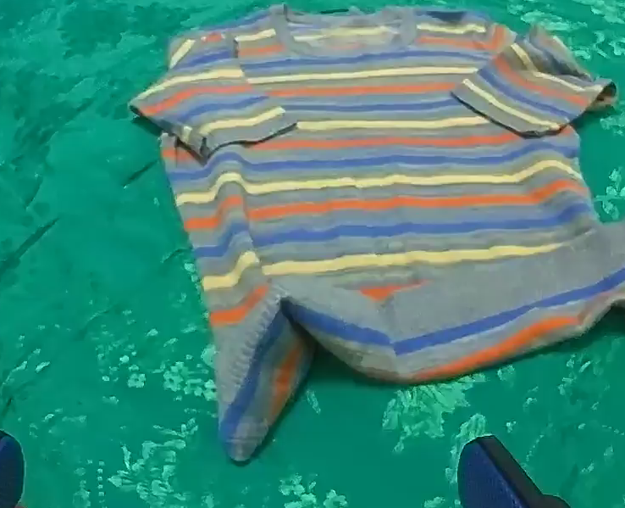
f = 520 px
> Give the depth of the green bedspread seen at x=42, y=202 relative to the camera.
The depth is 0.371 metres.
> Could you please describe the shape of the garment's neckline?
The neckline is wide and gently scooped.
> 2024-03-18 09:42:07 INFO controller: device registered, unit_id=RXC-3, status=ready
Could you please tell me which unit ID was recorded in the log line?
The recorded unit ID is RXC-3.
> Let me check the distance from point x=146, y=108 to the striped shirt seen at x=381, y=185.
~0.206 metres
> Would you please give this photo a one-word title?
Stripes
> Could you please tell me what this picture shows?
A short-sleeved knit top with grey, orange, blue and yellow stripes lies on a green patterned cloth, with its bottom edge folded up and the tips of a gripper visible below.
